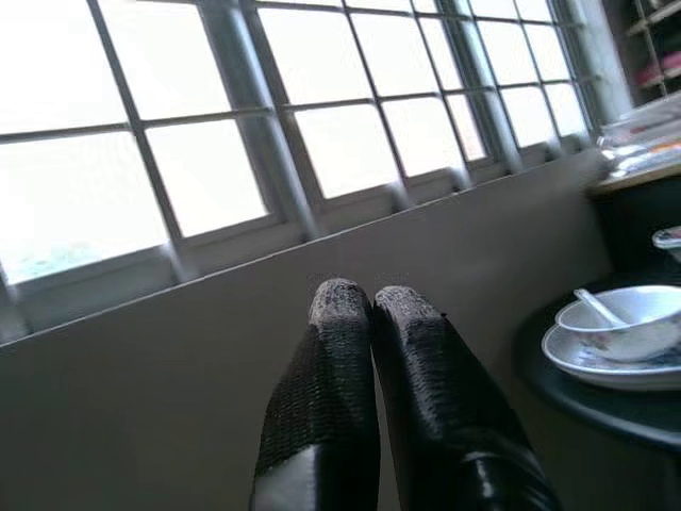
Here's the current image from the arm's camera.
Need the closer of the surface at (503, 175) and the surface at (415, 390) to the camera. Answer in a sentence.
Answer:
Depth-wise, of the surface at (503, 175) and the surface at (415, 390), the nearer is the surface at (415, 390).
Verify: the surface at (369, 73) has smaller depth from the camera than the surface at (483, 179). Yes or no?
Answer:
yes
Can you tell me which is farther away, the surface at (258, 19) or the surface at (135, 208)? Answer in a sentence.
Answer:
Of the surface at (258, 19) and the surface at (135, 208), the one sitting further away is the surface at (258, 19).
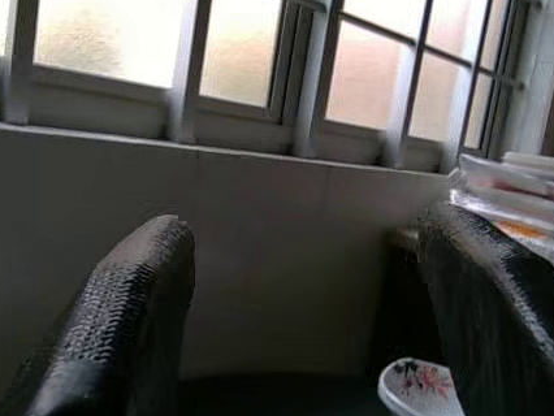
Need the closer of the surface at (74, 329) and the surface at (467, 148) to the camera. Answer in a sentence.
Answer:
Depth-wise, of the surface at (74, 329) and the surface at (467, 148), the nearer is the surface at (74, 329).
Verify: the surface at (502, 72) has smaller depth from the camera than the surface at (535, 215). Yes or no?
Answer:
no
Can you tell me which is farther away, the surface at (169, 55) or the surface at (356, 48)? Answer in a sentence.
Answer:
Of the surface at (169, 55) and the surface at (356, 48), the one sitting further away is the surface at (356, 48).
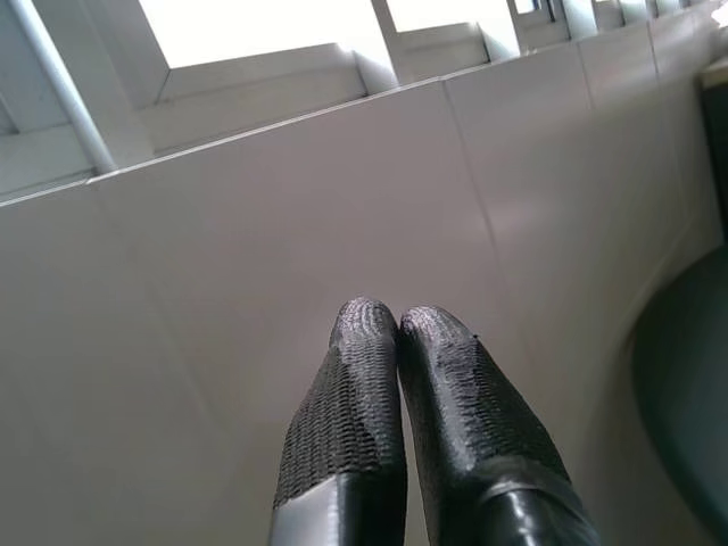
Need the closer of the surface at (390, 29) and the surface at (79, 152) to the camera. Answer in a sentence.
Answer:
Depth-wise, of the surface at (390, 29) and the surface at (79, 152), the nearer is the surface at (79, 152).
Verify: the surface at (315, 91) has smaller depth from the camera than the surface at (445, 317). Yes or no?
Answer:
no
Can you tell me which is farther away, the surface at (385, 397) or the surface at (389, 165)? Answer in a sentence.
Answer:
Of the surface at (385, 397) and the surface at (389, 165), the one sitting further away is the surface at (389, 165).
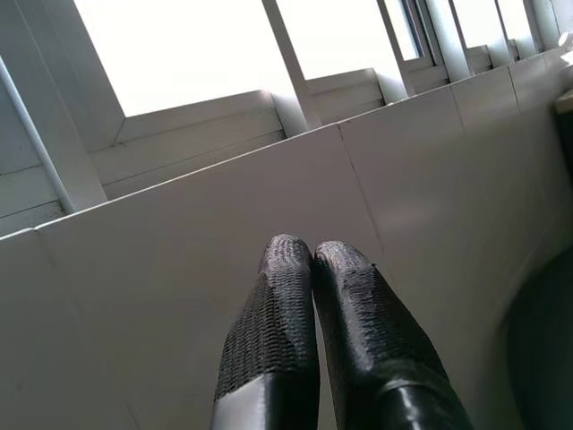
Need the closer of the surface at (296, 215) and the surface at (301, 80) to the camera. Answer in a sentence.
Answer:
Depth-wise, of the surface at (296, 215) and the surface at (301, 80), the nearer is the surface at (296, 215).
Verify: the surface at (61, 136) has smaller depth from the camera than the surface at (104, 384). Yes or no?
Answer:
no
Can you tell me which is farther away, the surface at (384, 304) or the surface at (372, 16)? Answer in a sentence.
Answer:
Of the surface at (384, 304) and the surface at (372, 16), the one sitting further away is the surface at (372, 16).
